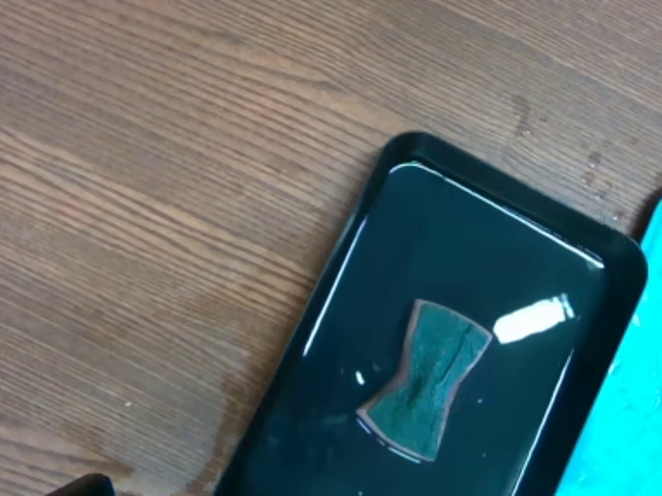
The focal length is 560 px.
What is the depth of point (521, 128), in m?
0.395
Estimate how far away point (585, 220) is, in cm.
37.3
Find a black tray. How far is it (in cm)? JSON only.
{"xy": [337, 426], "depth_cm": 36.4}
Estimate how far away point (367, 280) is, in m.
0.371
